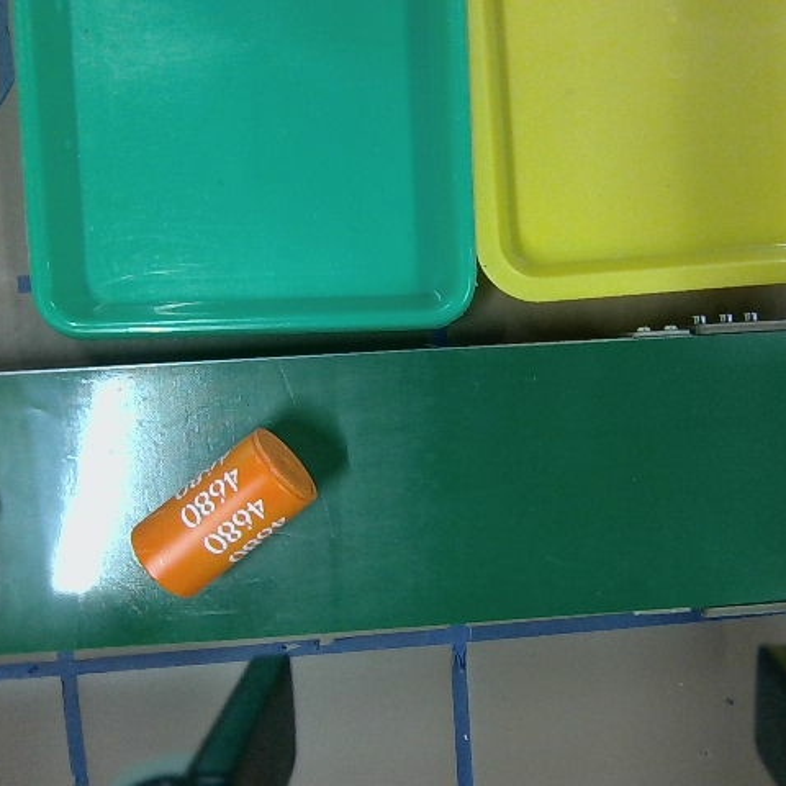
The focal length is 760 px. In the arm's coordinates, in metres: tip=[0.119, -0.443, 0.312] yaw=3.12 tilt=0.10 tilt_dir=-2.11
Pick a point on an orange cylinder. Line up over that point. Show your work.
Orange cylinder: at (257, 487)
Going straight down, the gripper lands at: (464, 492)
Gap right in the picture ≈ -0.102 m
Gap up in the picture ≈ 0.010 m
Picture right, in the arm's axes = (cos(yaw), sin(yaw)) = (cos(3.12), sin(3.12)) = (-1.000, 0.022)
Picture up, in the arm's axes = (-sin(yaw), cos(yaw)) = (-0.022, -1.000)
Move = gap right × picture right + gap up × picture up = -0.102 × (-1.000, 0.022) + 0.010 × (-0.022, -1.000) = (0.102, -0.012) m
Goal = tip + move = (0.119, -0.443) + (0.102, -0.012) = (0.221, -0.455) m
Distance to move = √(0.102² + (-0.012)²) = 0.103 m
Already lined up (within 0.02 m)? 0.103 ≥ 0.02, so no
